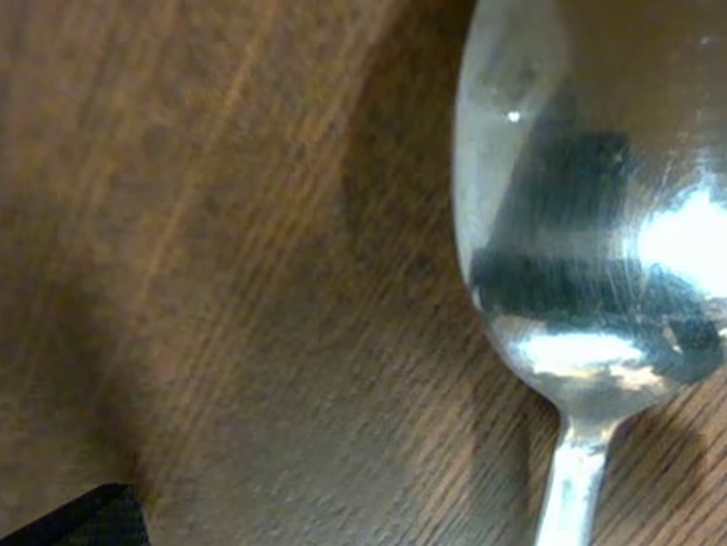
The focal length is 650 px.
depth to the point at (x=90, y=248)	8.9 centimetres
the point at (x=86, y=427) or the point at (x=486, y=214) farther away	the point at (x=86, y=427)
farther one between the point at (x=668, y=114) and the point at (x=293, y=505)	the point at (x=293, y=505)
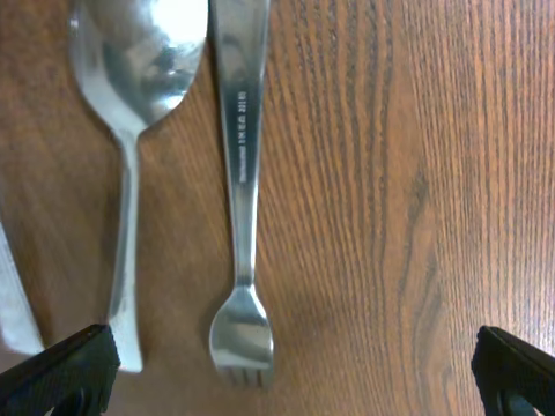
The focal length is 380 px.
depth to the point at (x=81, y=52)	12.2 centimetres
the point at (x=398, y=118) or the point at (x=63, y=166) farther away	the point at (x=63, y=166)
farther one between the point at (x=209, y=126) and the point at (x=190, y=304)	the point at (x=190, y=304)
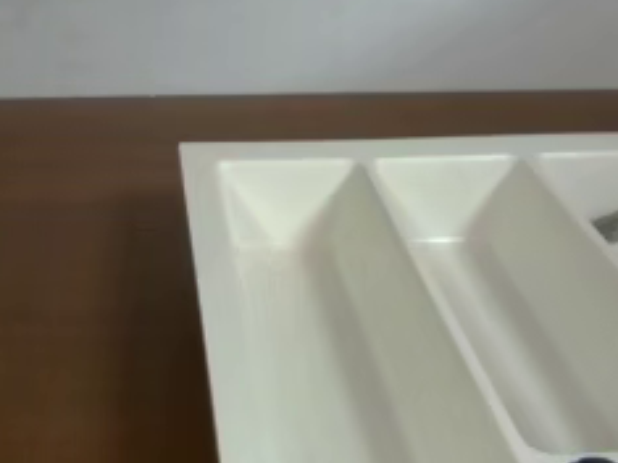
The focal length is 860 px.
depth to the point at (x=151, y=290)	41.0 centimetres
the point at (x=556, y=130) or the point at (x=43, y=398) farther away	the point at (x=556, y=130)
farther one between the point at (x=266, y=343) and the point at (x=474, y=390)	the point at (x=266, y=343)
